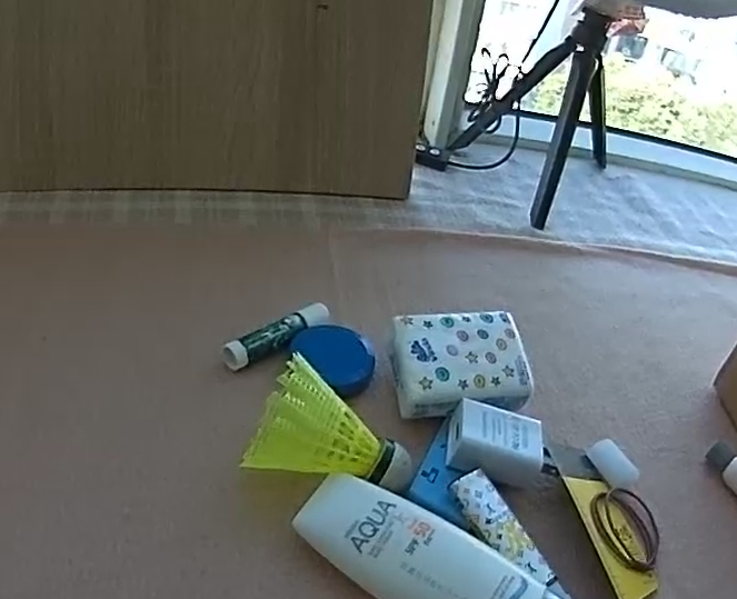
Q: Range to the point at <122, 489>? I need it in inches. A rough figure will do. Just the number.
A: 12
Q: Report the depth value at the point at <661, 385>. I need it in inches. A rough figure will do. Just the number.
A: 17
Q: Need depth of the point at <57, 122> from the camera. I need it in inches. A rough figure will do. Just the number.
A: 19
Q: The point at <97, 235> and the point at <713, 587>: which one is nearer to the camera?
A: point at <713, 587>
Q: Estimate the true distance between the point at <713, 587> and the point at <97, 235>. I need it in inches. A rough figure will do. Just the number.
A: 18
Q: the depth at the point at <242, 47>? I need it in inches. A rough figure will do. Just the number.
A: 19
